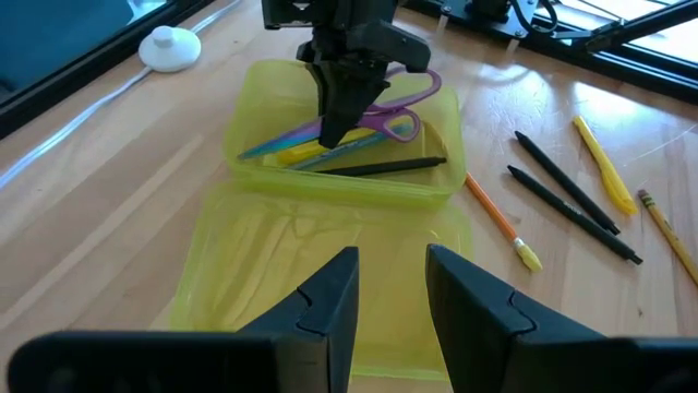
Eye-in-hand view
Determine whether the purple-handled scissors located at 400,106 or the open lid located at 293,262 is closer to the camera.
The open lid
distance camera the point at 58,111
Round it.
~36 cm
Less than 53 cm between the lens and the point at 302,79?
Yes
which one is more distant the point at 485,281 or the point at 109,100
The point at 109,100
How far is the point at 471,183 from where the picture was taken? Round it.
~36 cm
